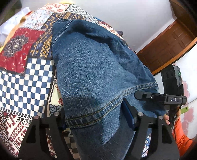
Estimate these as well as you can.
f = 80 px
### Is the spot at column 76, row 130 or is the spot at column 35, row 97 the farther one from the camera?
the spot at column 35, row 97

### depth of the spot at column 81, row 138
6.3 centimeters

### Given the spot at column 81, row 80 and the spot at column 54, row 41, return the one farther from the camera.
the spot at column 54, row 41

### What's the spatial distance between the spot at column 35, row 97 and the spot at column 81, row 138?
12.9 centimeters

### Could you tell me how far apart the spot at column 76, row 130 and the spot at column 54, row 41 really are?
15.1 centimeters

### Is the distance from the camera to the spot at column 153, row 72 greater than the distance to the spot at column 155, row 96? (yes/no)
yes

